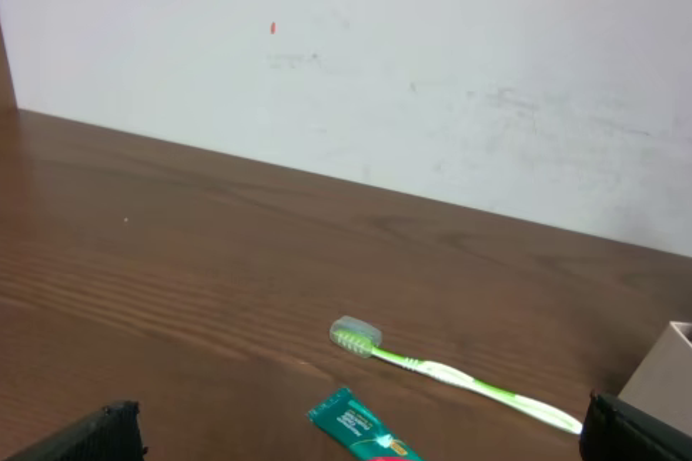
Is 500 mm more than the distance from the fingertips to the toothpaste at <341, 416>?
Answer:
Yes
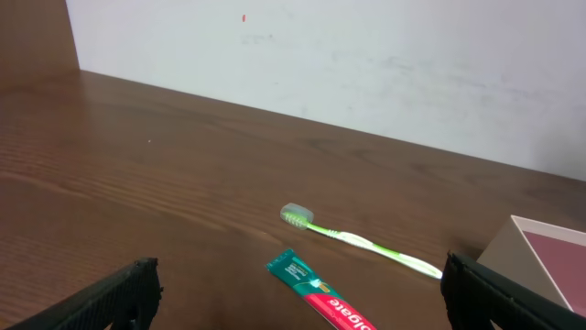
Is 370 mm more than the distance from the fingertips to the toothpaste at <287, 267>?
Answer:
Yes
